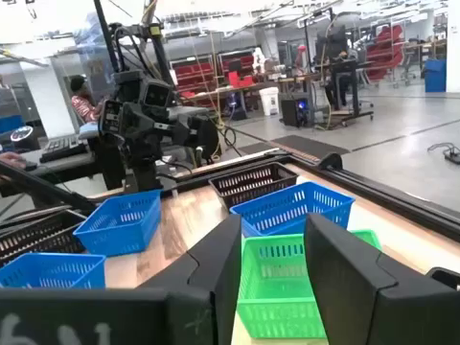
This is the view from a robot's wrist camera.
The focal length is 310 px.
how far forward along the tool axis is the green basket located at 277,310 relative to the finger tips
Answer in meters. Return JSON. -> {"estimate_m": 0.128}
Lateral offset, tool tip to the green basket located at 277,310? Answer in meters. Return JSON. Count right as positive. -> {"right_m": 0.020}
